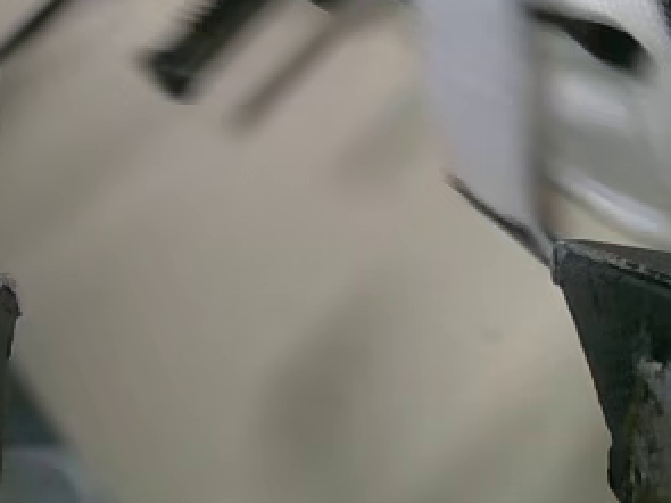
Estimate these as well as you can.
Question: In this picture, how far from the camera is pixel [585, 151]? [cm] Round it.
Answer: 13 centimetres

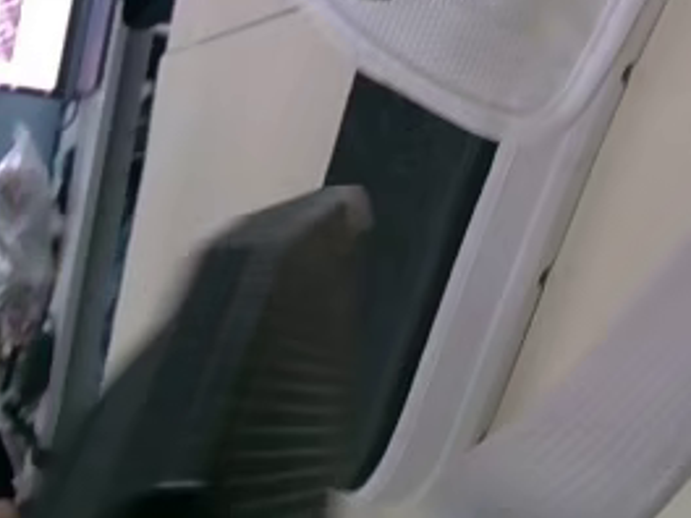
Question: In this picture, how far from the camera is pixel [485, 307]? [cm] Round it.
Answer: 25 centimetres

